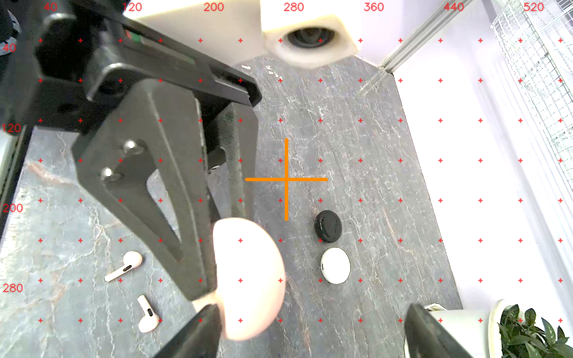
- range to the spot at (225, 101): 123 mm
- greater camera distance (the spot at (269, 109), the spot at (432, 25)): The spot at (432, 25)
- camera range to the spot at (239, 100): 130 mm
